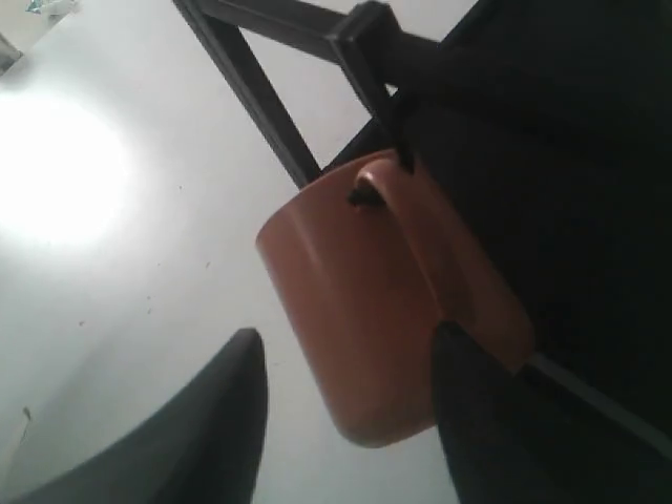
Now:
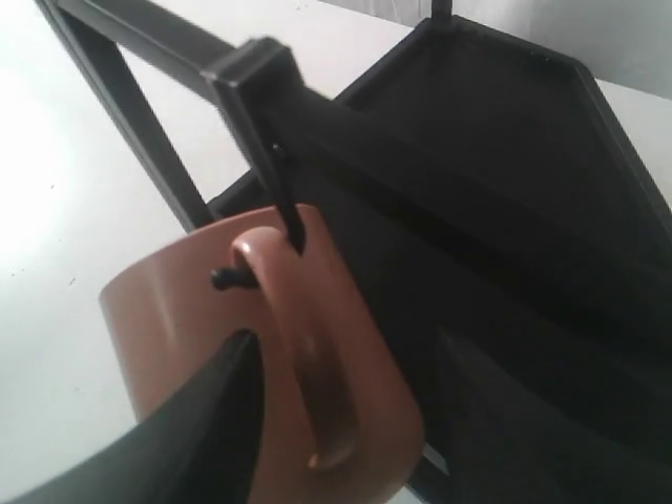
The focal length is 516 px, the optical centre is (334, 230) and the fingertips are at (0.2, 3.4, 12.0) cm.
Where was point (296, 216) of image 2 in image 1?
[407, 145]
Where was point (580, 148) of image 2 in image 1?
out of view
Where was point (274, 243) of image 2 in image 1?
[391, 168]
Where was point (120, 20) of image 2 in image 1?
[253, 11]
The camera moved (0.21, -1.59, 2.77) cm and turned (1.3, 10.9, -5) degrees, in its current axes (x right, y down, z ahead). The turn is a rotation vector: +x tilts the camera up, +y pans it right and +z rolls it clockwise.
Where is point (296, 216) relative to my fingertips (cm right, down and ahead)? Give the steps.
Same point in image 1: (407, 145)
Lens distortion: small
Corrected for the turn = (407, 145) rotated by (-1.3, -10.9, 5) degrees = (315, 160)
Parallax in y = 160 - 216 = -56 px
Pixels from centre = 160 - 230 = -70 px
Depth = (focal length · move down - pixels from centre · move ahead) / parallax = (516 · (-1.59) - (-70) · 2.77) / (-56) = (-820.44 - (-193.9)) / (-56) = -626.54 / (-56) = 11.2 cm
Right of the camera = (x - centre x) · depth / focal length = (296 - 334) · 11.2 / 516 = -0.8 cm
Down from the camera = (y - centre y) · depth / focal length = (216 - 230) · 11.2 / 516 = -0.3 cm
Offset = (right, down, depth) - fingertips = (-0.8, -0.3, 11.2) - (0.2, 3.4, 12.0) = (-1.0, -3.7, -0.8) cm
Is that point where the fingertips would close? no
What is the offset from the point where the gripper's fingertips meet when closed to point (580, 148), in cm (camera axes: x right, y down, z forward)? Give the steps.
Same point in image 1: out of view, so can't triangulate
Depth by eye ≈ 28.1 cm
Right of the camera ≈ 13.2 cm
Down from the camera ≈ -4.4 cm
Offset = (right, down, depth) - fingertips = (13.2, -4.4, 28.1) - (0.2, 3.4, 12.0) = (13.0, -7.8, 16.1) cm
Is that point where the fingertips would close? no
